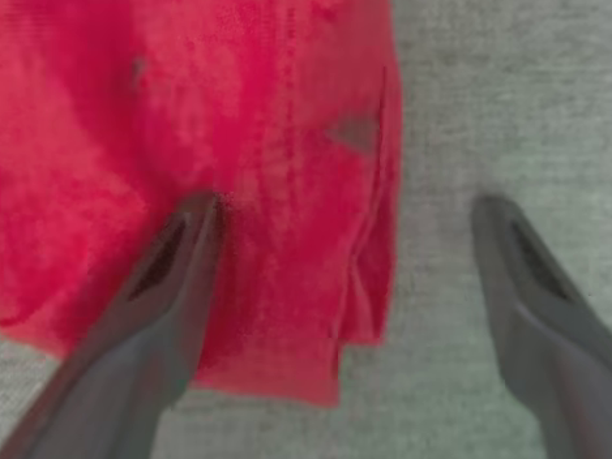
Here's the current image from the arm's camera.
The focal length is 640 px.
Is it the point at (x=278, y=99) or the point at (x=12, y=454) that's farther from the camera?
point at (x=278, y=99)
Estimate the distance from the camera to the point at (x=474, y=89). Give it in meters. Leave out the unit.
0.099
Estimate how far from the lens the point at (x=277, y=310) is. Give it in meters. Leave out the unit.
0.101
